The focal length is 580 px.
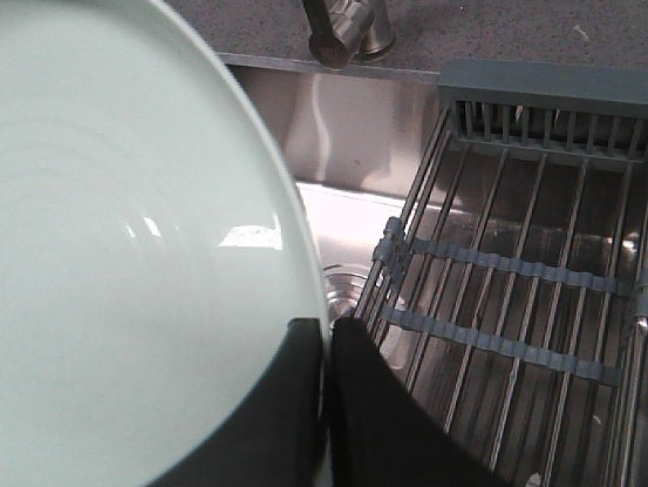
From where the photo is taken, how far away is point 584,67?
1.493 feet

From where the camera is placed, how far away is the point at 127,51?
0.486 feet

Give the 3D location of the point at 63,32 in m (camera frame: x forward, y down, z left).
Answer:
(0.151, -0.055, 0.068)

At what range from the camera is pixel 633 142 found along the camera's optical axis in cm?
45.4

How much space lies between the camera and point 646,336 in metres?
0.356

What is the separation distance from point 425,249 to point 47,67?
0.377 metres

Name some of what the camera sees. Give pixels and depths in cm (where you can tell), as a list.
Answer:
- plate (106,244): 15.9 cm
- rack (517,292)

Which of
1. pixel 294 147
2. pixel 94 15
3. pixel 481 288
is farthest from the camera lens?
pixel 294 147

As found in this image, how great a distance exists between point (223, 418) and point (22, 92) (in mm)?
103

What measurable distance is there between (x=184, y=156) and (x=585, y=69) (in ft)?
1.325

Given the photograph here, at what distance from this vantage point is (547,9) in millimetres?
514

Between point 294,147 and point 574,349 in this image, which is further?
point 294,147

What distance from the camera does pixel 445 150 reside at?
0.527 meters

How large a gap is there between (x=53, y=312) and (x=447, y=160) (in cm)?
42.9

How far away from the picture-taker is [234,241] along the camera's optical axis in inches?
5.99

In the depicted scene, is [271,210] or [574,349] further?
[574,349]

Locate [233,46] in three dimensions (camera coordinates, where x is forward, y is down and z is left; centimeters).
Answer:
(60.6, -20.9, 9.5)

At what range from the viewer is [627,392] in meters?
0.349
